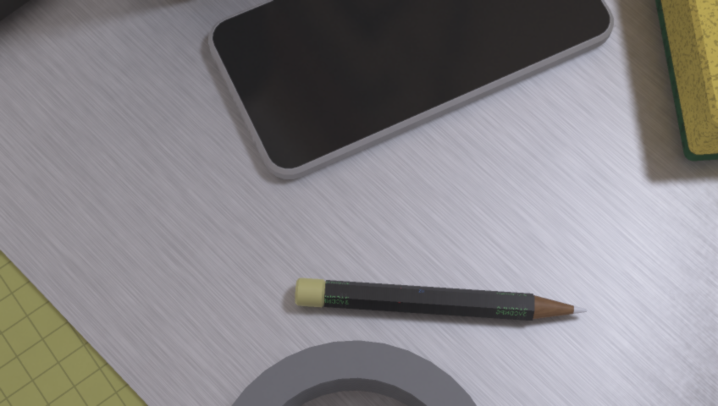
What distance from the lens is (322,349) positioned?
404 mm

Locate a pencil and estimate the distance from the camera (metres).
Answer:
(428, 299), 0.425 metres

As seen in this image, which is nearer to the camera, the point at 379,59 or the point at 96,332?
the point at 96,332

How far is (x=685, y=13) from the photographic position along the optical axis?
17.44 inches

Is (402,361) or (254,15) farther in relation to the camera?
(254,15)

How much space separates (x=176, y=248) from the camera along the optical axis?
441mm

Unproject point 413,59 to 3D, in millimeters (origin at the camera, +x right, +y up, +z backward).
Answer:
(22, 59, -461)

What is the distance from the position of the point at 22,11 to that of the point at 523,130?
0.708 ft

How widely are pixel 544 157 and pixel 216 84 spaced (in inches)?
5.42

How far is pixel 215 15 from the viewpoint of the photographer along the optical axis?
0.477 m

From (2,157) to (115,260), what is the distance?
0.065 metres

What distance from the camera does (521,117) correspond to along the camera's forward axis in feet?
1.516

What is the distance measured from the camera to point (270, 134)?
44.9 centimetres

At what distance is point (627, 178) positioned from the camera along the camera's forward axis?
45.3 centimetres

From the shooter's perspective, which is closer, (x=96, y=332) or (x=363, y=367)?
(x=363, y=367)

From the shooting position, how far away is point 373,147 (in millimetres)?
457

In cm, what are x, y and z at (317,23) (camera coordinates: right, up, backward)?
(-1.7, 7.4, -46.7)

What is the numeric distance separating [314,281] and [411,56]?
0.340 ft
